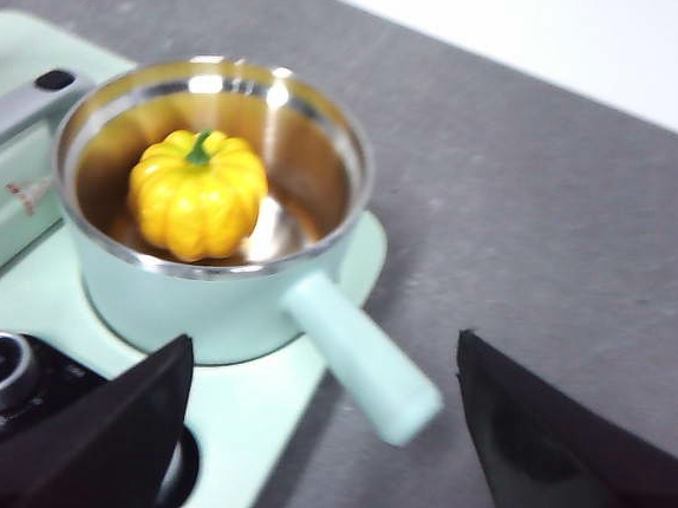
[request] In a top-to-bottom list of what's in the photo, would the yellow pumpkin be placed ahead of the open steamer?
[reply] yes
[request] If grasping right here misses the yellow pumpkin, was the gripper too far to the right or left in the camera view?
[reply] right
